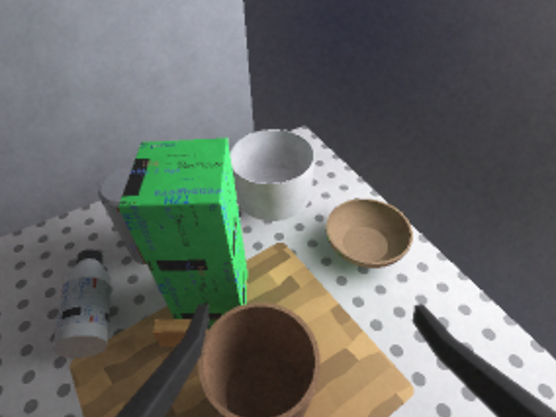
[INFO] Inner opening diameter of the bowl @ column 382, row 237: 101 mm
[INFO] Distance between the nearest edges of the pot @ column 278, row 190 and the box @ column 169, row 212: 85 mm
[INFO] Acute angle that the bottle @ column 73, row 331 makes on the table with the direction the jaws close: 77°
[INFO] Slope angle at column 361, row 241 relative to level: 0°
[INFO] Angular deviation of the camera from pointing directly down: 42°
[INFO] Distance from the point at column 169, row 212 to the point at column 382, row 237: 322 mm
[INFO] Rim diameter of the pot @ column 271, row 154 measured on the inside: 115 mm
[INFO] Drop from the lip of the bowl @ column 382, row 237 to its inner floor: 31 mm
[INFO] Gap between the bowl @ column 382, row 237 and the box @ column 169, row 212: 107 mm
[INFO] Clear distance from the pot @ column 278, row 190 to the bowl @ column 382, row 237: 47 mm
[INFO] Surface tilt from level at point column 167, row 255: 90°
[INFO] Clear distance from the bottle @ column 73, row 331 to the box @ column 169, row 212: 75 mm
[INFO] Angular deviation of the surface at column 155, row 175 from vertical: 90°
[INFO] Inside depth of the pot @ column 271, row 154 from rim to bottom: 71 mm
